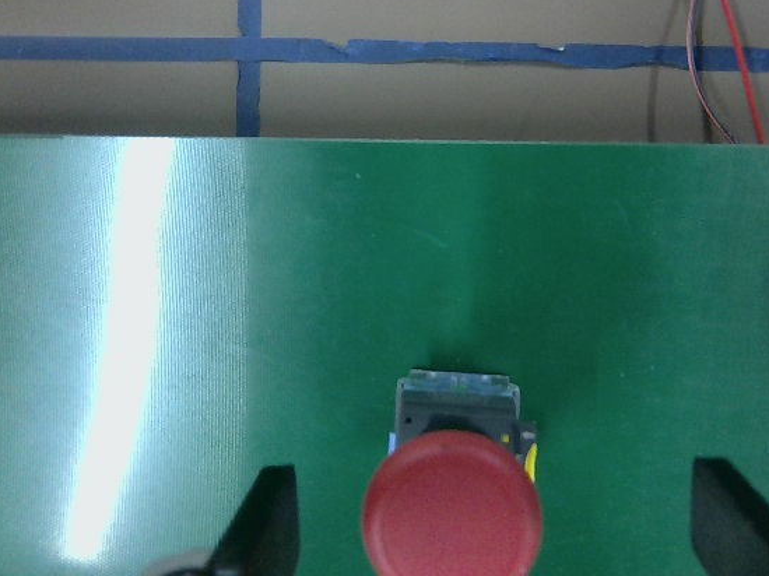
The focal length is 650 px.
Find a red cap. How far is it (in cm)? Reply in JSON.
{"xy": [453, 509], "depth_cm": 15.5}
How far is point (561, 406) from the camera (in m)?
0.207
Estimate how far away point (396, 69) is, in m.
0.270
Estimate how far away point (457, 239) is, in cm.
20.4
